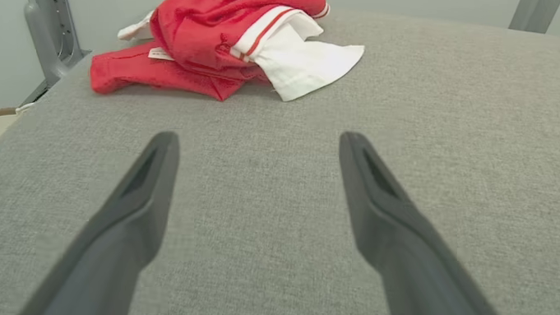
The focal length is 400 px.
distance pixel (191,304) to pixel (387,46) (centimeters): 32.7
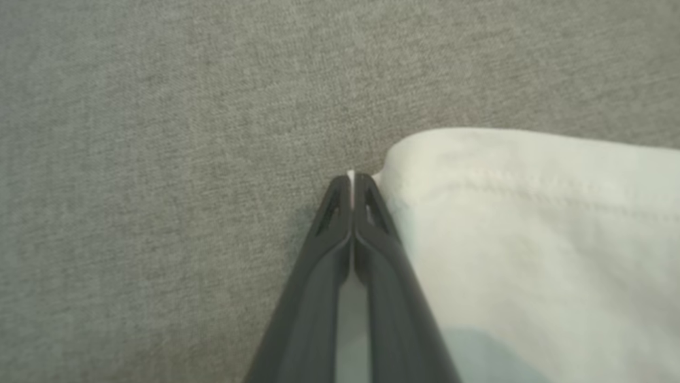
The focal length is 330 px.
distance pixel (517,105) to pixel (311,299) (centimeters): 8.1
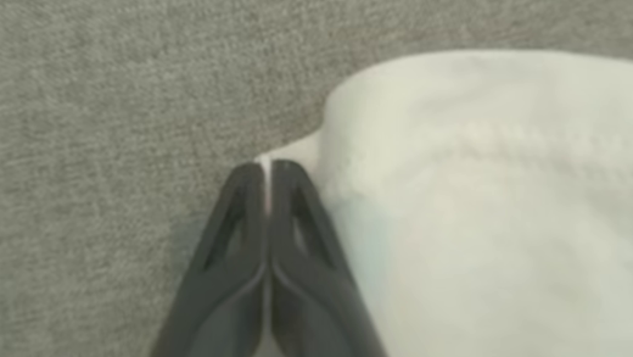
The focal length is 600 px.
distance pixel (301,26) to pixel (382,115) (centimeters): 2.2
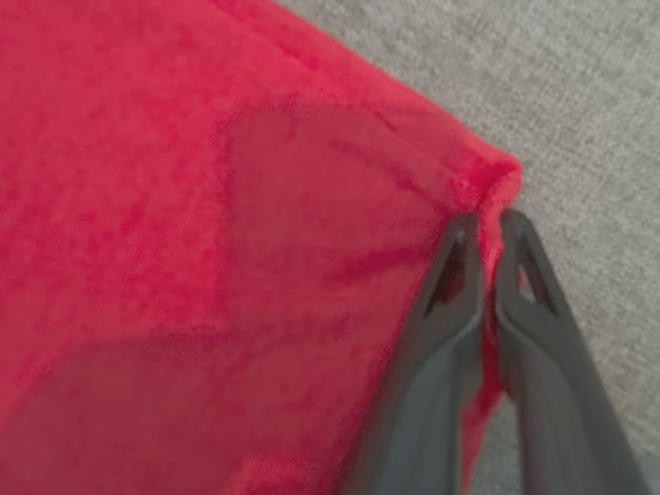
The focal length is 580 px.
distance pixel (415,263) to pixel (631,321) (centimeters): 4.0
